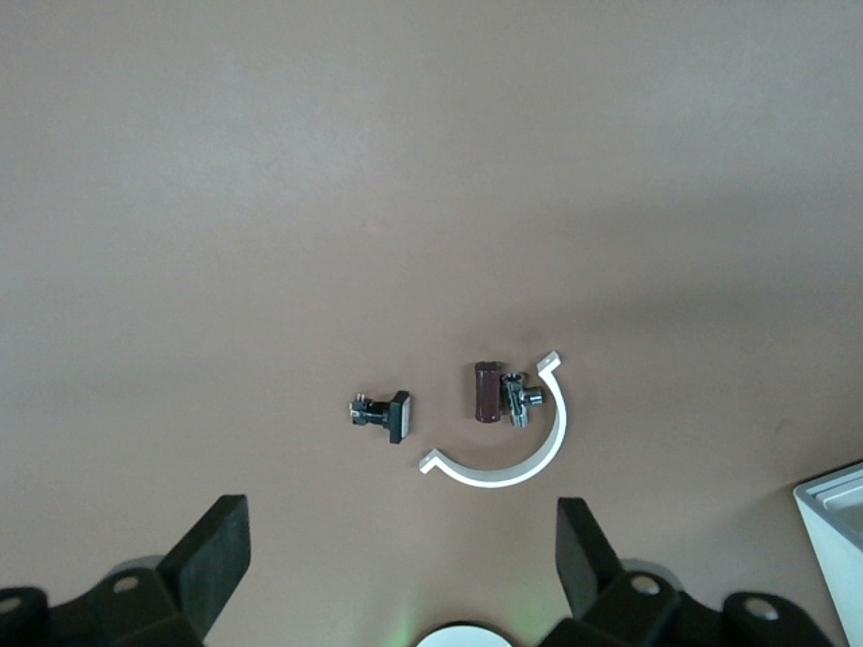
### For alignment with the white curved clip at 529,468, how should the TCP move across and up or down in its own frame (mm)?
114 mm to the right / 130 mm down

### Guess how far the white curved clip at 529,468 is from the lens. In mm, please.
585 mm

